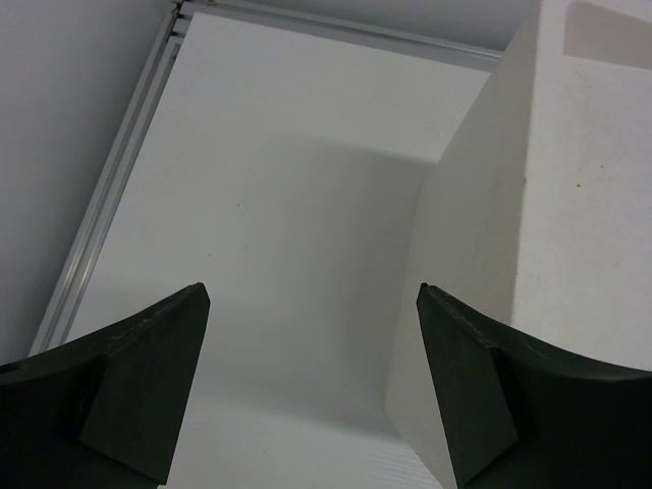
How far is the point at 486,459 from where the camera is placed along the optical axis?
87 mm

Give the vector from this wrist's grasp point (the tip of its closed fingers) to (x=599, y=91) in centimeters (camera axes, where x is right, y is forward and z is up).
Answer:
(16.2, 7.8, 10.7)

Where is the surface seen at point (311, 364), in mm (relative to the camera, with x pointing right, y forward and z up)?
(-19, 418, -126)

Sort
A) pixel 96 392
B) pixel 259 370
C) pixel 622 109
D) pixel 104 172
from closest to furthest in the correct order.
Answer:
pixel 96 392 < pixel 622 109 < pixel 259 370 < pixel 104 172

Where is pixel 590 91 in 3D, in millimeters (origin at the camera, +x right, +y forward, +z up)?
(150, 227, 88)

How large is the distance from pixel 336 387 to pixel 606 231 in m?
0.29

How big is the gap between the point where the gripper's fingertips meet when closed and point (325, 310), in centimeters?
28.7

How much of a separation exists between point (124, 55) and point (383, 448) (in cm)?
60.1

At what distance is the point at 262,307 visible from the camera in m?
0.43

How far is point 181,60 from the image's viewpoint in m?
0.51

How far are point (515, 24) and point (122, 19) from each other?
523 mm

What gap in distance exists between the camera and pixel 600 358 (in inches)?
7.58

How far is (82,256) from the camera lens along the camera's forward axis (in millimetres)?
468

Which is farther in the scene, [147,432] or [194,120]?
[194,120]

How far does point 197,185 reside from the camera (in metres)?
0.47

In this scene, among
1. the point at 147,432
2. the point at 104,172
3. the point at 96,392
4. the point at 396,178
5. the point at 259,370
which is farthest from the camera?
the point at 104,172

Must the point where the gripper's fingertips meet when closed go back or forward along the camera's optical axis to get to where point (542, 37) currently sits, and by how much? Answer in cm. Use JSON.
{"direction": "forward", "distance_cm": 6.0}

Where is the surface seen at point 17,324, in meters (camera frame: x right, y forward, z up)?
(-0.370, 0.468, -0.095)

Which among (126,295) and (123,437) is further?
(126,295)

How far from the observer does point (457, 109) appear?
1.609ft

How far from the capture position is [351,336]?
0.42 m

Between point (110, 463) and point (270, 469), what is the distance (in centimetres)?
35.6

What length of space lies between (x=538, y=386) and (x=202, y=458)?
0.41m

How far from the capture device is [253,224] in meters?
0.45

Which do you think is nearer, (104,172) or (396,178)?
(396,178)

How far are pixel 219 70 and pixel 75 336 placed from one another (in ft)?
1.16

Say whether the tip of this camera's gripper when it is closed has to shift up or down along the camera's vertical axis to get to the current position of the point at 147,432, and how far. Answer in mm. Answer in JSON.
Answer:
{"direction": "down", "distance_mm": 30}
